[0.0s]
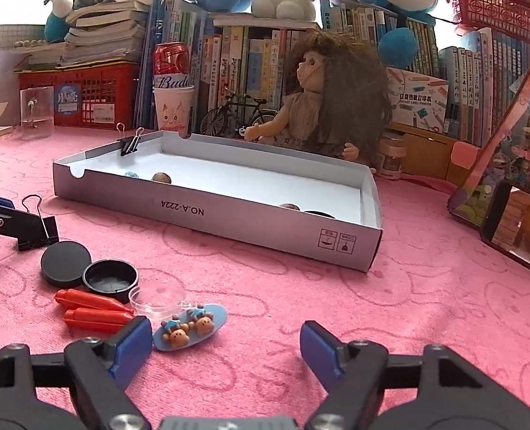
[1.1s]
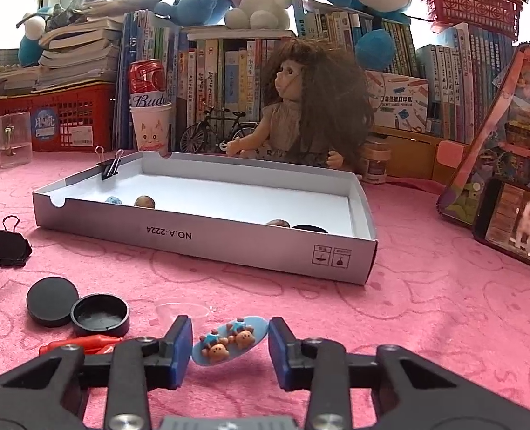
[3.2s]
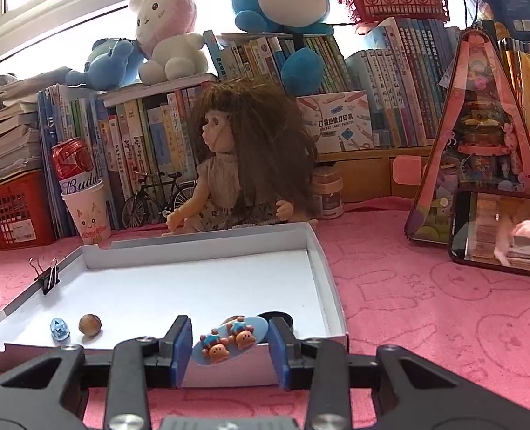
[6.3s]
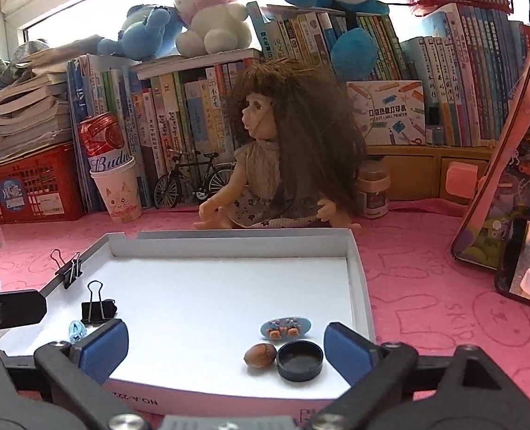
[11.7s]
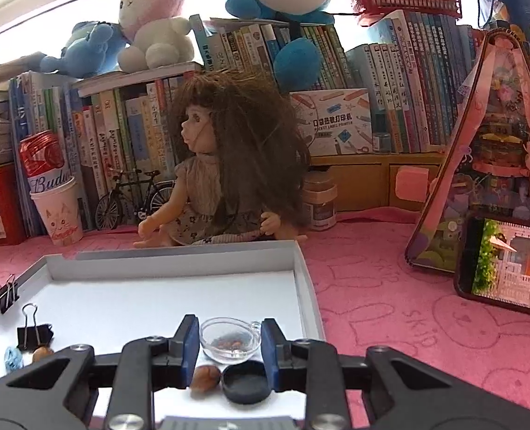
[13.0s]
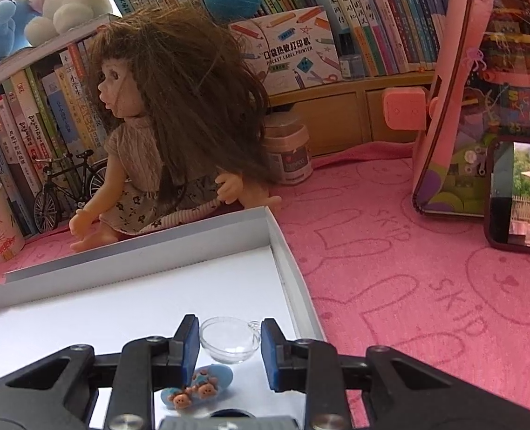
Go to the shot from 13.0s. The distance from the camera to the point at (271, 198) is 313 mm.
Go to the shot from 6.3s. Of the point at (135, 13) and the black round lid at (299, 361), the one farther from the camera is the point at (135, 13).
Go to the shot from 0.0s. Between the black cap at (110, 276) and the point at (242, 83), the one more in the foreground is the black cap at (110, 276).
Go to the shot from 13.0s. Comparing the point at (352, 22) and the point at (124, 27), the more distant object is the point at (352, 22).
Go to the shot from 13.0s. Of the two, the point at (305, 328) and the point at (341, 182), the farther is the point at (341, 182).
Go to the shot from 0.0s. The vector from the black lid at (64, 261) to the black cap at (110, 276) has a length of 31 mm.
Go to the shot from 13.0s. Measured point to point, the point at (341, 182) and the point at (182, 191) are 162 mm apart.
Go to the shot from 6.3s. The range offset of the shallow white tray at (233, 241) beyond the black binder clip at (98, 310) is 102 mm.
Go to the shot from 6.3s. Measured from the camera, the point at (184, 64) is 520 mm away.
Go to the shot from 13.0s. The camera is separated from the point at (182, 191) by 328 mm.
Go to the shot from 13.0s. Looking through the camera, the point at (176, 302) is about 231 mm away.
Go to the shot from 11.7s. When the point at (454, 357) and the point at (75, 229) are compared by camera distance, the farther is the point at (75, 229).
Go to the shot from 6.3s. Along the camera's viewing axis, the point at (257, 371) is 232 mm out.
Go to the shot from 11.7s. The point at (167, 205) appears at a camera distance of 443 mm.
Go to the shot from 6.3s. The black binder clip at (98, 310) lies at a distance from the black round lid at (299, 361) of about 191 mm.
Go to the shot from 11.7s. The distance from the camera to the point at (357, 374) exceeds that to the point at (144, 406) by 27 mm.
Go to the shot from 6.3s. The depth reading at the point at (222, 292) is 331 mm.
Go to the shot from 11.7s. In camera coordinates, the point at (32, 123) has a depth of 476 mm.
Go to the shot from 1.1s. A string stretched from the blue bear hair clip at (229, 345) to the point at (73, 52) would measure 718 mm.
